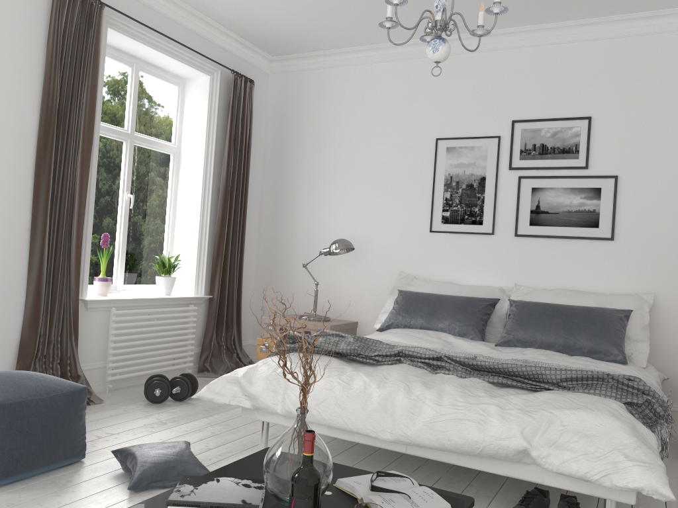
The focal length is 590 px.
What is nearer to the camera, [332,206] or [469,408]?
[469,408]

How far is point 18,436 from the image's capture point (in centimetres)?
250

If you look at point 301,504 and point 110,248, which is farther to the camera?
point 110,248

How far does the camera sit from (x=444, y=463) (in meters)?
3.20

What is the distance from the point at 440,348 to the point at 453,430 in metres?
1.42

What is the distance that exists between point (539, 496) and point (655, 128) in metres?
3.01

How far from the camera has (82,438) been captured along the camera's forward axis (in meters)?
2.82

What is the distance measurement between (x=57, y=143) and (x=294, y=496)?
3162mm

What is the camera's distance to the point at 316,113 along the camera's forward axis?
5.61 metres

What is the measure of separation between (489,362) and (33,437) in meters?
2.12

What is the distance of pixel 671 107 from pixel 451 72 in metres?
1.71

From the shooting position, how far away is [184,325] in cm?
484

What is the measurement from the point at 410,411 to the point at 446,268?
2489 mm

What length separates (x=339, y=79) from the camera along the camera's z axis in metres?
5.52

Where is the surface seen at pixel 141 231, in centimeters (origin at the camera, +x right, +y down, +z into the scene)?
(-168, -19, 499)

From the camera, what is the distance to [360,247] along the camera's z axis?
17.5ft

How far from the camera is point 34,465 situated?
8.44 feet

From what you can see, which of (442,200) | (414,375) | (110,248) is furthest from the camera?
(442,200)

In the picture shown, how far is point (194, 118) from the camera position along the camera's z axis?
5226 mm

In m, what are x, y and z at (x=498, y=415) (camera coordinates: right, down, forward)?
(0.67, 0.67, 2.45)

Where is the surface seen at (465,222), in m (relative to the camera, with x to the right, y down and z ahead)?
(1.05, -0.26, 4.89)

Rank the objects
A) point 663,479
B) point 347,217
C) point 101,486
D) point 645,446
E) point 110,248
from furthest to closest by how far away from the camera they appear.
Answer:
point 347,217, point 110,248, point 101,486, point 645,446, point 663,479
